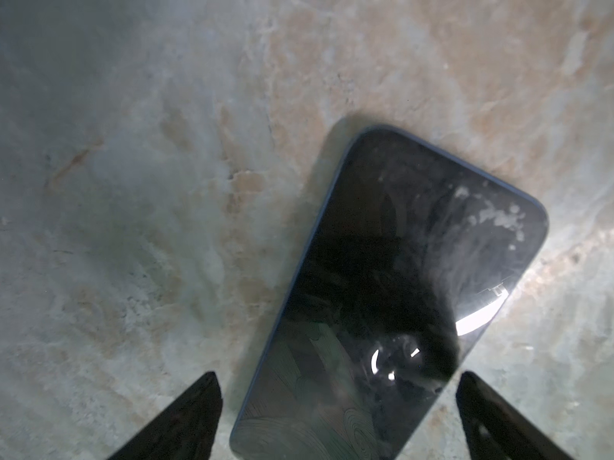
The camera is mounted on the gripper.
Compute the x-y correction (tool frame, no approach) needed to point the gripper at the phone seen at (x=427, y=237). Round it. Write numbers in words.

right: three centimetres / up: five centimetres

